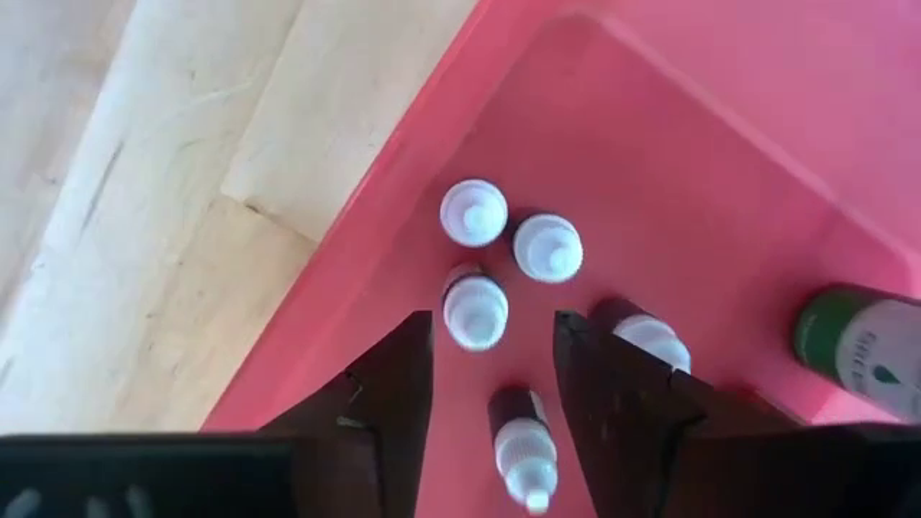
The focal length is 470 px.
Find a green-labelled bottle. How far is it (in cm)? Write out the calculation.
Location: (862, 343)
Opposite edges: (852, 393), (877, 293)
Size in pixels = sqrt((877 - 852)^2 + (393 - 293)^2) = 103 px
Physical size: about 3.2 cm
Distance from the camera = focal length * physical size / size in pixels = 470 * 3.2 / 103 = 14.6 cm
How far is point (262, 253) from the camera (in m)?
0.159
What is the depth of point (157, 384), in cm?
16.5
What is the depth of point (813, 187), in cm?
15.8
